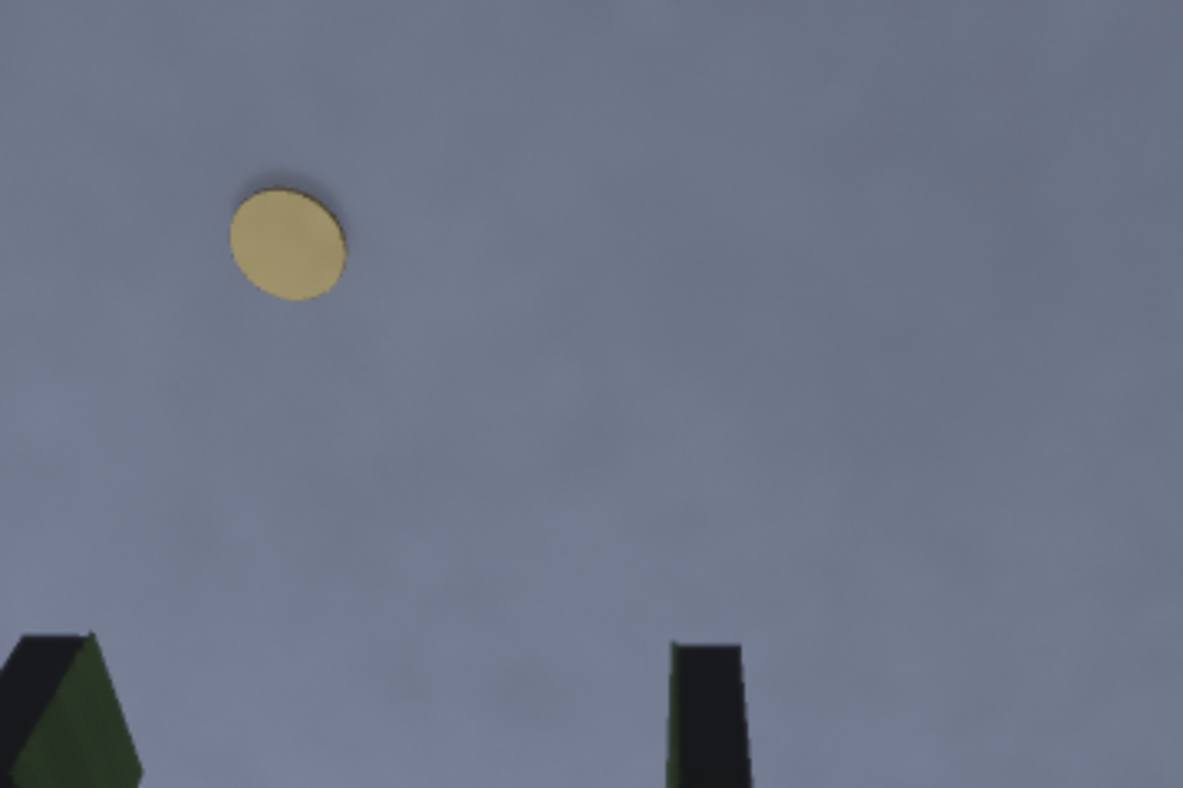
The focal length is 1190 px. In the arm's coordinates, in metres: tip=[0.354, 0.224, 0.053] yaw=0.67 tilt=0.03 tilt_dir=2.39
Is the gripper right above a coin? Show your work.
Coin: at (288, 242)
Spot straight below the gripper: (494, 324)
Error right in the image ≈ -0.038 m
Error up in the image ≈ 0.017 m
Image right, in the arm's axes = (cos(yaw), sin(yaw)) = (cos(0.67), sin(0.67)) = (0.784, 0.621)
Image up, in the arm's axes = (-sin(yaw), cos(yaw)) = (-0.621, 0.784)
Move = error right · image right + error up · image up = -0.038 · (0.784, 0.621) + 0.017 · (-0.621, 0.784) = (-0.040, -0.010) m
Goal = tip + move = (0.354, 0.224) + (-0.040, -0.010) = (0.314, 0.214) m
Length of the move = √((-0.040)² + (-0.010)²) = 0.041 m
Lined up (within 0.02 m)? 0.041 ≥ 0.02, so no
